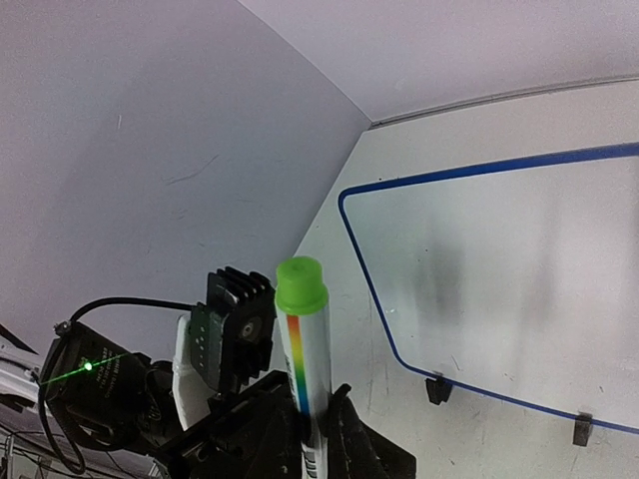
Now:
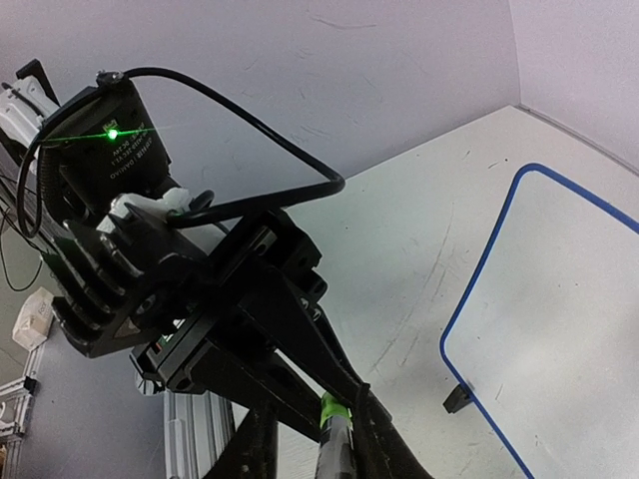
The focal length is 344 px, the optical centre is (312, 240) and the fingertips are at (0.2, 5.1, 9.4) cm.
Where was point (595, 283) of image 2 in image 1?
[437, 239]
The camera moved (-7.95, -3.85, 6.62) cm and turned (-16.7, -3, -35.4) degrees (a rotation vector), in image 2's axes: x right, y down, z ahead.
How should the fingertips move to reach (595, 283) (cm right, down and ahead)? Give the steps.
Match in image 1: (437, 239)
Lens distortion: too large to triangulate
Estimated depth ≈ 17.8 cm
Right of the camera ≈ 19.3 cm
Down from the camera ≈ 2.9 cm
Offset = (right, down, depth) - fingertips = (19.3, 2.9, 17.8) - (0.2, 5.1, 9.4) = (19.1, -2.2, 8.4) cm
Would the fingertips close on that exact spot? no
